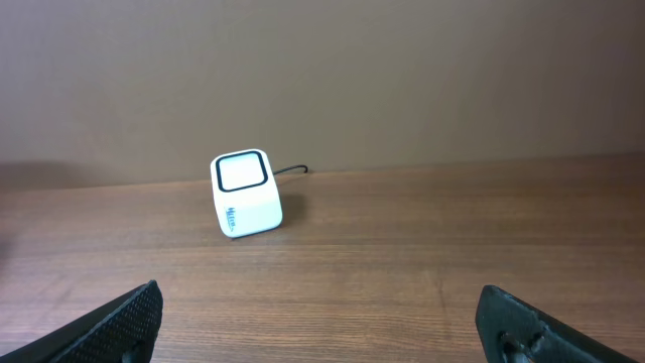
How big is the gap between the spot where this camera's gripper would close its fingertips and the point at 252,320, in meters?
0.267

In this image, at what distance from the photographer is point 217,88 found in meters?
0.595

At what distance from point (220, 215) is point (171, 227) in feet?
0.392

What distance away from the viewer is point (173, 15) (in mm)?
545

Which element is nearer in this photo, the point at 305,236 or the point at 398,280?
the point at 398,280

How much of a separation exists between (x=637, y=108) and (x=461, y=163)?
0.283m

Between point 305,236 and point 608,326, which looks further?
point 305,236

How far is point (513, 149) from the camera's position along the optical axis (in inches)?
23.11

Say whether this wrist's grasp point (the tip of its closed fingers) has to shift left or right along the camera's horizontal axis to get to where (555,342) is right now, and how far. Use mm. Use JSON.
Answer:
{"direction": "right", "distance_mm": 47}

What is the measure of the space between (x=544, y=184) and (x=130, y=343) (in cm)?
58.5

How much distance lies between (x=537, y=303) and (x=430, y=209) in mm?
191

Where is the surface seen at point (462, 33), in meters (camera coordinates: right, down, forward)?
(0.224, -0.231, 0.510)

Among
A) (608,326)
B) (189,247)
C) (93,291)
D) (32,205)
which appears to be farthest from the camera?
(32,205)

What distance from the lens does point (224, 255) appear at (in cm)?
43.4

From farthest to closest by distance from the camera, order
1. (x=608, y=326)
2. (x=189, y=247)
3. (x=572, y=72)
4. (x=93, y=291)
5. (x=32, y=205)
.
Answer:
1. (x=32, y=205)
2. (x=572, y=72)
3. (x=189, y=247)
4. (x=93, y=291)
5. (x=608, y=326)

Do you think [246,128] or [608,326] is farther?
[246,128]

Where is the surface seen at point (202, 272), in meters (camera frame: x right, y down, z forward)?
(-0.147, 0.115, 0.408)

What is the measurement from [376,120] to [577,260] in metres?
0.356

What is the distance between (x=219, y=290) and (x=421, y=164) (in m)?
0.424

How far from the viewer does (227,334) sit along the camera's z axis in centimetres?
31.8

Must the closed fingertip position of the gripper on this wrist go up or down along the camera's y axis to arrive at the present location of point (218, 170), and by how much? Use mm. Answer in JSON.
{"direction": "up", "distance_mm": 50}

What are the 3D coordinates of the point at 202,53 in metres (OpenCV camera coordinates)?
(-0.205, -0.222, 0.570)

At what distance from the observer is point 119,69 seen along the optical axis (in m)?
0.598

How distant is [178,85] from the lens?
1.967 ft

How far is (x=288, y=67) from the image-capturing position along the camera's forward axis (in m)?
0.563

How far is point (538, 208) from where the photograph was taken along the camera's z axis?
17.70 inches

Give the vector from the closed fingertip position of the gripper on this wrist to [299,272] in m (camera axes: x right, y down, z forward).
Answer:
(-0.023, 0.074, 0.293)
